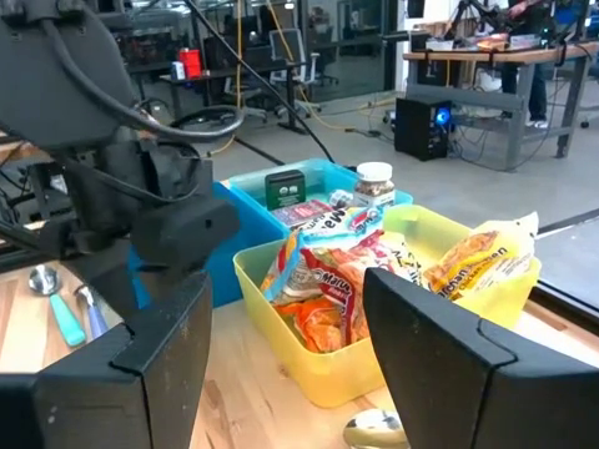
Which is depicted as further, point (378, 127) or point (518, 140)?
point (378, 127)

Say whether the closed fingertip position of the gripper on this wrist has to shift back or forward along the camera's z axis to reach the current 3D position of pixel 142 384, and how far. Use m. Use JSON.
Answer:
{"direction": "back", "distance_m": 0.054}

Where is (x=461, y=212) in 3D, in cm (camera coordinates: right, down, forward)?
(97.3, -7.3, 258.3)

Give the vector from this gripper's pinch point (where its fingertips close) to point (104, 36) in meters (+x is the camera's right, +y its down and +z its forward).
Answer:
(-0.090, -0.106, 0.070)

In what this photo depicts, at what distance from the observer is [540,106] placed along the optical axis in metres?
3.373

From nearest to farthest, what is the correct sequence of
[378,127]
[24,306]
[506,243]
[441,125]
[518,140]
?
[506,243]
[24,306]
[518,140]
[441,125]
[378,127]

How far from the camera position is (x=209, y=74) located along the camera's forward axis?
3745 mm

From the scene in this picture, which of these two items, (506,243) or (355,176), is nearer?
(506,243)

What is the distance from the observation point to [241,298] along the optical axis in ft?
1.573

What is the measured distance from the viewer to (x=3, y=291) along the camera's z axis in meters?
0.512

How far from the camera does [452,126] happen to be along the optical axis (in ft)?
11.636

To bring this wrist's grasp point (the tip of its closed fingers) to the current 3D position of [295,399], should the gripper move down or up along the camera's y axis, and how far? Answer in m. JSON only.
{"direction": "down", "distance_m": 0.133}

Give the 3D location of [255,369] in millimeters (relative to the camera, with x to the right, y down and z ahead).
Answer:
(-43, 137, 382)

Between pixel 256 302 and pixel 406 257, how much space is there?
0.149m

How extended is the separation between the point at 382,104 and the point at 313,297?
5.325 metres

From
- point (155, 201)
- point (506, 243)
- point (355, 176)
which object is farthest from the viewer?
point (355, 176)

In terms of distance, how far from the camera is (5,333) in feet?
1.422

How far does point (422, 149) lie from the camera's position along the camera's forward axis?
11.529 ft

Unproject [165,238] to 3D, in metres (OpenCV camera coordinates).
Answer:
(-0.075, 0.008, 0.219)

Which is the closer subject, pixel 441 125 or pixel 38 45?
pixel 38 45

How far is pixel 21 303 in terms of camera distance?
1.589ft

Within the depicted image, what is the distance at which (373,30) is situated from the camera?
545.8 centimetres

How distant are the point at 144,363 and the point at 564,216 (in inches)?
112.37

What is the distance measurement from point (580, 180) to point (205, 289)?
347.0cm

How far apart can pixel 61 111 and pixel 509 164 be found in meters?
3.485

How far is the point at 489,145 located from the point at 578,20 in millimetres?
1024

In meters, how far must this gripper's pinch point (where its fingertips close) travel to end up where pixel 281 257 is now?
0.296
